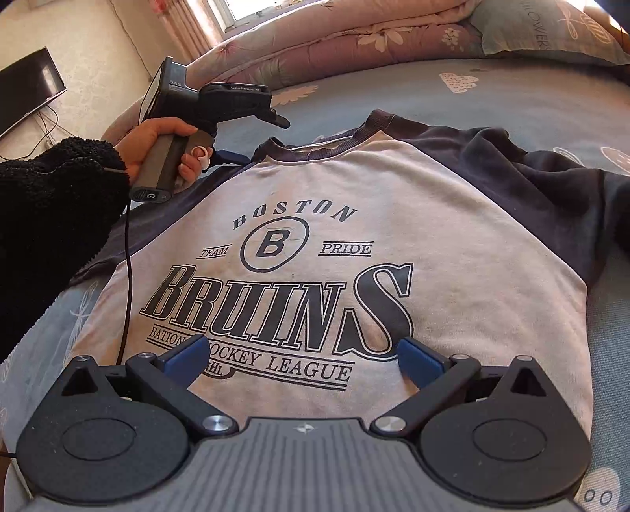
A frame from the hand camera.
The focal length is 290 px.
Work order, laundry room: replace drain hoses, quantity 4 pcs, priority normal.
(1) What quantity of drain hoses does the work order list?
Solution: 4 pcs
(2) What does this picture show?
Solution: A Boston Bruins shirt with dark sleeves lies spread out on a bed, with a gripper's jaws in the foreground and a hand holding a dark handheld device at the left.
(3) Point (x=150, y=468) vs point (x=245, y=158): is the first one nearer the camera? Answer yes or no.
Solution: Yes
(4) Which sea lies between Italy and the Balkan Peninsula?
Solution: The Adriatic Sea lies between Italy and the Balkan Peninsula.
